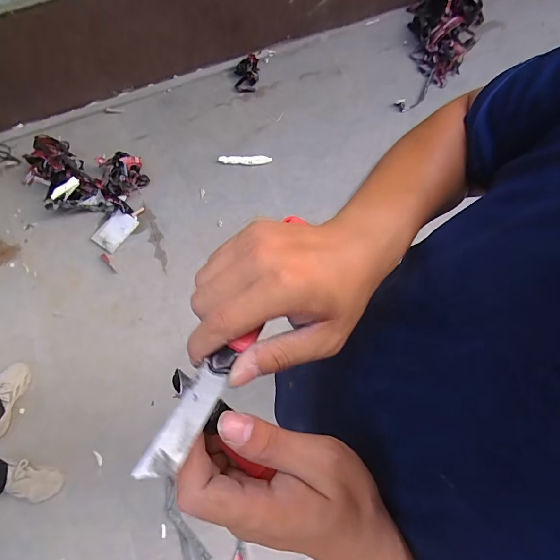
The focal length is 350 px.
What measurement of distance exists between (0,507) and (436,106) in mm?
2566

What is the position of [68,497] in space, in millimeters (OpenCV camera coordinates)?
(-780, 803, 1306)

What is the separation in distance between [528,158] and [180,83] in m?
1.962

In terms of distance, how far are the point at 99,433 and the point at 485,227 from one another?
1555 millimetres

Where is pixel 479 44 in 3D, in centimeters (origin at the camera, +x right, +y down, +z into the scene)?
(112.7, -133.3, 200.4)

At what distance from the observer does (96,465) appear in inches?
52.93

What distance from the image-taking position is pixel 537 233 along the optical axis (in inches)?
7.43

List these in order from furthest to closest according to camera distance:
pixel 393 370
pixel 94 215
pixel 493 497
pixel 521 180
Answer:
pixel 94 215 > pixel 393 370 > pixel 521 180 > pixel 493 497

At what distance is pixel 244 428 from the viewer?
8.30 inches

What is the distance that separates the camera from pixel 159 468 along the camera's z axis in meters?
0.172

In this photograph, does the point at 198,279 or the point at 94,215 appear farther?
the point at 94,215

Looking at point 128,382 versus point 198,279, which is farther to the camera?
point 128,382

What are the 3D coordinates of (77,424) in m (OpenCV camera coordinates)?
(-0.793, 0.566, 1.384)

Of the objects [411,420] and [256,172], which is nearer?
[411,420]

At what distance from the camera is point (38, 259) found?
158.6cm

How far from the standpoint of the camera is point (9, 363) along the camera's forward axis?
1.414 m

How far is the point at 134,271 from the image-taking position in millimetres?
1571

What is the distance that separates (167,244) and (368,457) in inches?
58.52

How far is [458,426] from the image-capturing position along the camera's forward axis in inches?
7.77

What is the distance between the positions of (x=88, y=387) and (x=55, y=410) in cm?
14.1

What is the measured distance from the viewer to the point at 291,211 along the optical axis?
1.753 metres

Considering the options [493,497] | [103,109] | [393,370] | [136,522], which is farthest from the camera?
[103,109]

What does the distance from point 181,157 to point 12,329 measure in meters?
1.040
